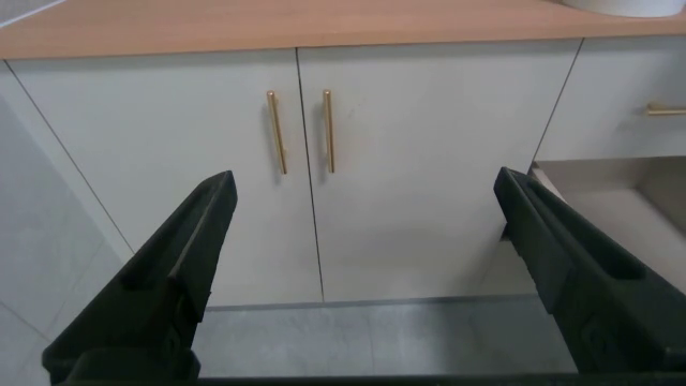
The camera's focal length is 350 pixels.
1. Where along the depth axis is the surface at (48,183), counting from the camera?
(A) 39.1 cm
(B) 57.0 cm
(B) 57.0 cm
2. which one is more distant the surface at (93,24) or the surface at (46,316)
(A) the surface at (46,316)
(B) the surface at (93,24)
(A) the surface at (46,316)
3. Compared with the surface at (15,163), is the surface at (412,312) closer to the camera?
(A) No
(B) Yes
(A) No
